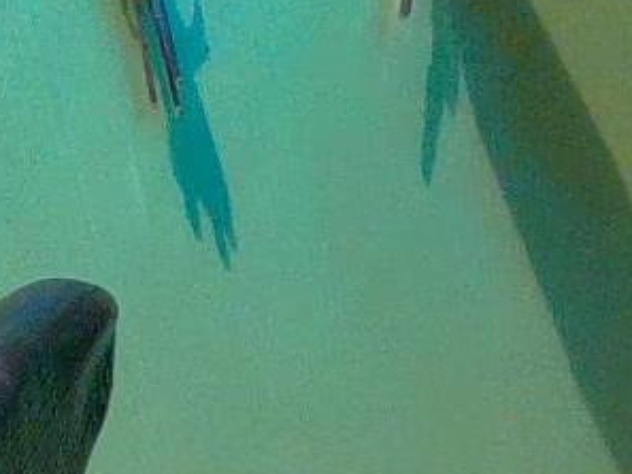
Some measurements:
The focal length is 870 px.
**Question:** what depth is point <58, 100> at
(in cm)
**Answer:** 22 centimeters

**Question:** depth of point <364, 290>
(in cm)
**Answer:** 26 centimeters

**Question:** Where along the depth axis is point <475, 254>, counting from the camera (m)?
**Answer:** 0.26 meters

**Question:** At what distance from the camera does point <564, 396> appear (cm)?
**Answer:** 29 centimeters

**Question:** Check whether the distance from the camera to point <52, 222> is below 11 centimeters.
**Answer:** No

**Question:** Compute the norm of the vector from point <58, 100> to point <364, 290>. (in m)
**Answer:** 0.10 meters

